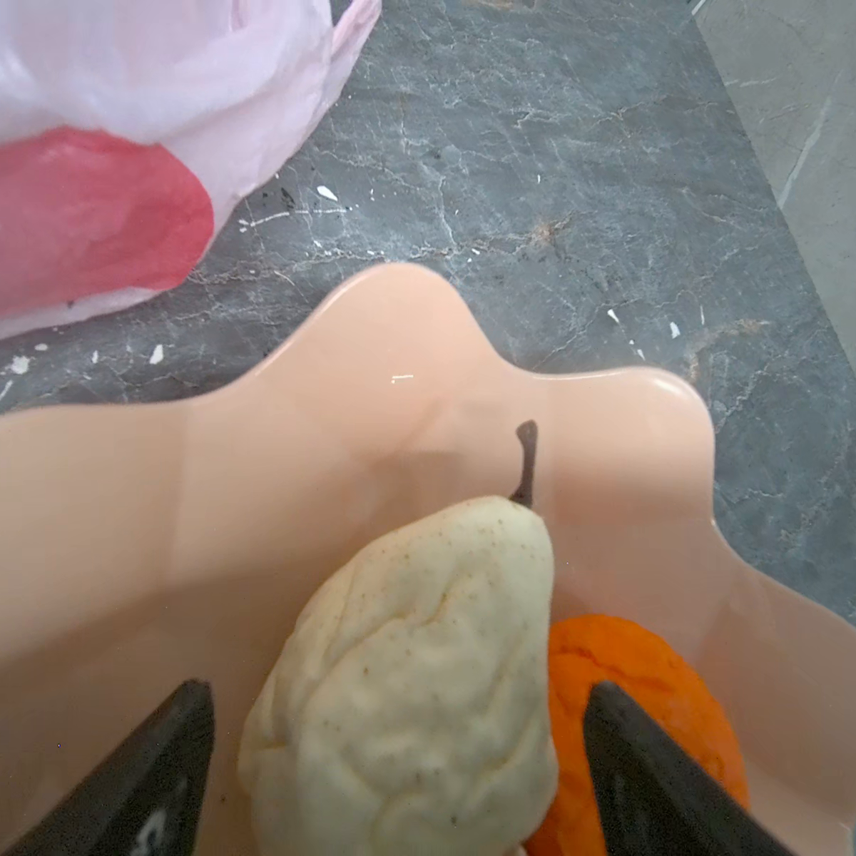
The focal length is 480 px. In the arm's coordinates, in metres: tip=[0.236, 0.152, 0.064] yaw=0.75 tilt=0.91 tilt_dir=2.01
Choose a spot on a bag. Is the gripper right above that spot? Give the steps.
Bag: at (7, 158)
Spot straight below the gripper: (397, 702)
Offset right in the picture ≈ -0.077 m
Offset up in the picture ≈ 0.080 m
Picture right, in the arm's axes = (cos(yaw), sin(yaw)) = (cos(0.75), sin(0.75)) = (0.732, 0.682)
Picture up, in the arm's axes = (-sin(yaw), cos(yaw)) = (-0.682, 0.732)
Move = offset right · picture right + offset up · picture up = -0.077 · (0.732, 0.682) + 0.080 · (-0.682, 0.732) = (-0.111, 0.006) m
Goal = tip + move = (0.236, 0.152) + (-0.111, 0.006) = (0.125, 0.158) m
Length of the move = √((-0.111)² + 0.006²) = 0.111 m
Lined up (within 0.02 m)? 0.111 ≥ 0.02, so no
